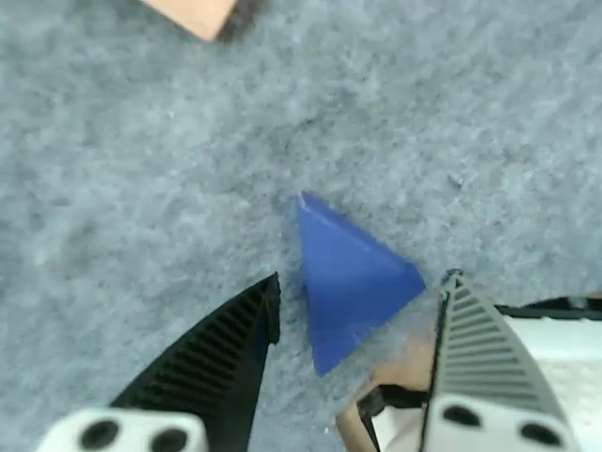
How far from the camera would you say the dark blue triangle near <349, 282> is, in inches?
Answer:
4.6 inches
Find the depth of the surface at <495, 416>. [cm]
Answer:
7.2 centimeters
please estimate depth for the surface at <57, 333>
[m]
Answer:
0.123 meters
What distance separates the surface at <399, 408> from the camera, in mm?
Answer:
150 millimeters
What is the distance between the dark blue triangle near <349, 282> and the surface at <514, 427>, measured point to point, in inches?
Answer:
2.1 inches
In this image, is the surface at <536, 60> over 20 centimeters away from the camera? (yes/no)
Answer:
no
